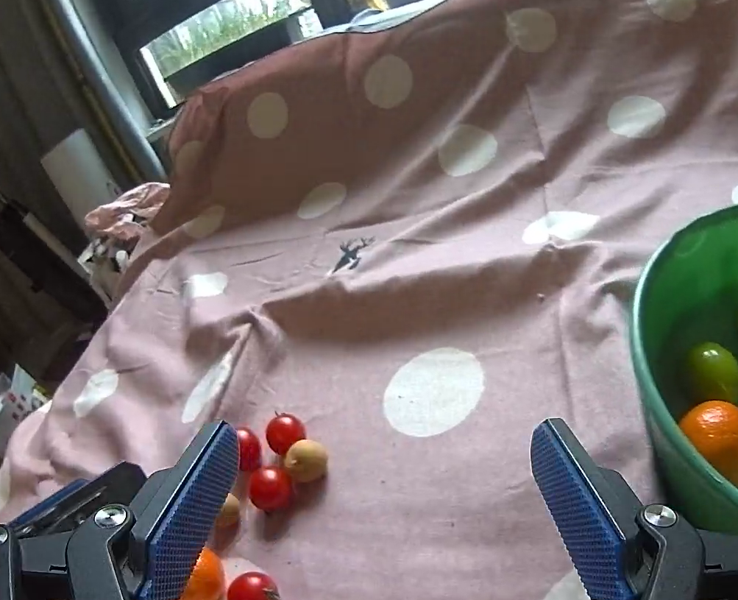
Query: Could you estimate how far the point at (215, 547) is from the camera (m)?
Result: about 0.246 m
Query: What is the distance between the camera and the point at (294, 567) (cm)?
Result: about 22.1 cm
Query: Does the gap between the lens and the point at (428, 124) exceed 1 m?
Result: no
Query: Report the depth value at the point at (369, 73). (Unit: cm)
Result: about 54.1 cm
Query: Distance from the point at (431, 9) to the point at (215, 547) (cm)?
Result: about 62.5 cm
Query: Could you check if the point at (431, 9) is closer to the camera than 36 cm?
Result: no
